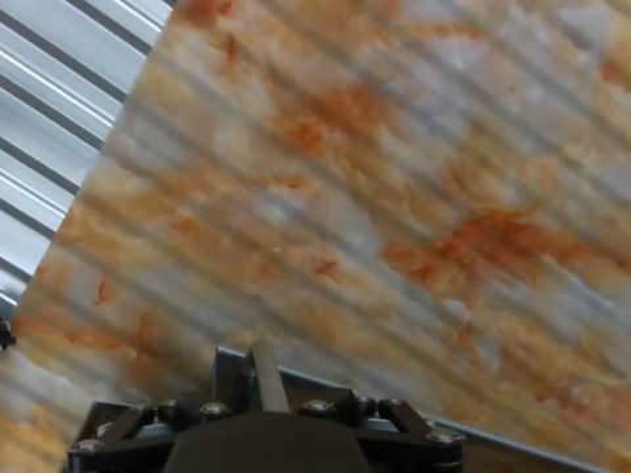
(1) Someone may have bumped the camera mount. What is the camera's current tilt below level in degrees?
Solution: Approximately 77°
